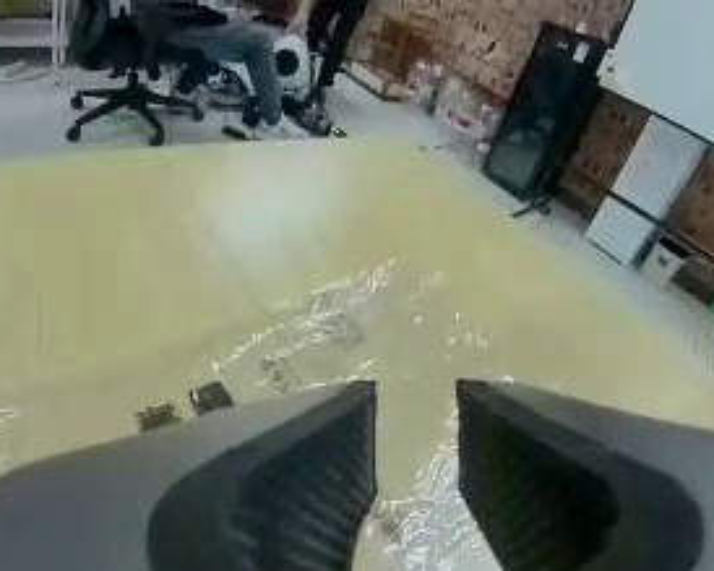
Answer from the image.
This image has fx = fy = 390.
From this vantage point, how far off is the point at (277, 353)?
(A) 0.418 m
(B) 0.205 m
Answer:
(B) 0.205 m
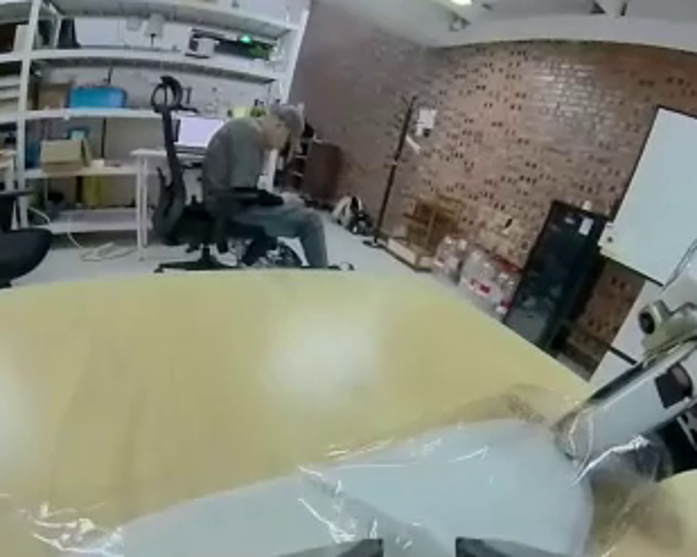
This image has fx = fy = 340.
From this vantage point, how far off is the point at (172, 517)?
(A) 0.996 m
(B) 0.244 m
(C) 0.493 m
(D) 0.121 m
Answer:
(D) 0.121 m
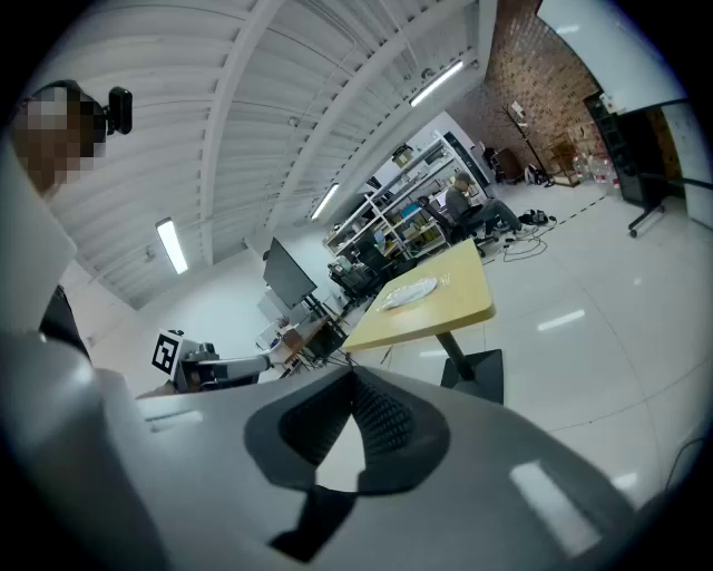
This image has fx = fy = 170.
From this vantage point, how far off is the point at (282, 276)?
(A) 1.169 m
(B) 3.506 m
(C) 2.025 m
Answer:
(C) 2.025 m
